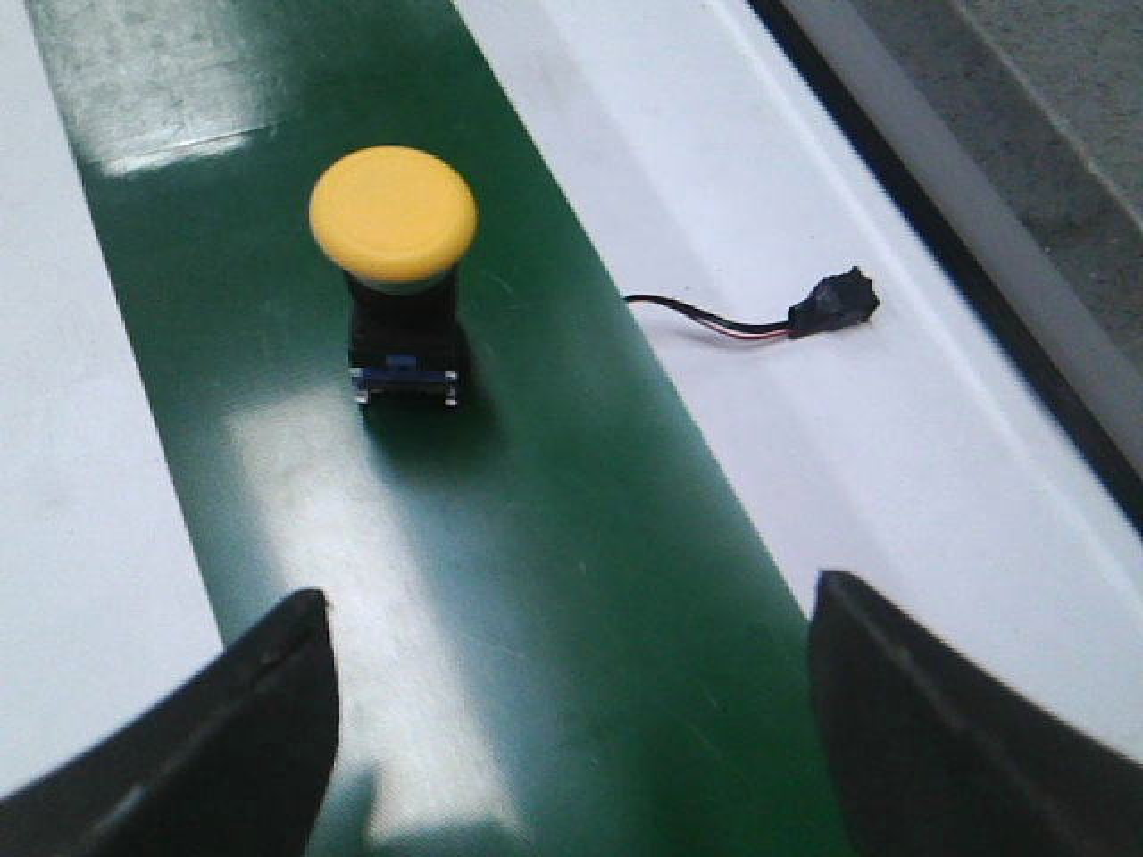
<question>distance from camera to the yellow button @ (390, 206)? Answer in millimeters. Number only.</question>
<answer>191</answer>
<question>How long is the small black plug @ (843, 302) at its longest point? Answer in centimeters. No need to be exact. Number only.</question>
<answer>4</answer>
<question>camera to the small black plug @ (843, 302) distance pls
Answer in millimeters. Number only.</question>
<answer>371</answer>
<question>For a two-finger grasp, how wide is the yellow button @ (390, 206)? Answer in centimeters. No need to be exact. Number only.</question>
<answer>4</answer>
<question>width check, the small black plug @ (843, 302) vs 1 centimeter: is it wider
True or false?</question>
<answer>true</answer>
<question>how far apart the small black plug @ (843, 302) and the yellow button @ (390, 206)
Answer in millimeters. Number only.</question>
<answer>238</answer>
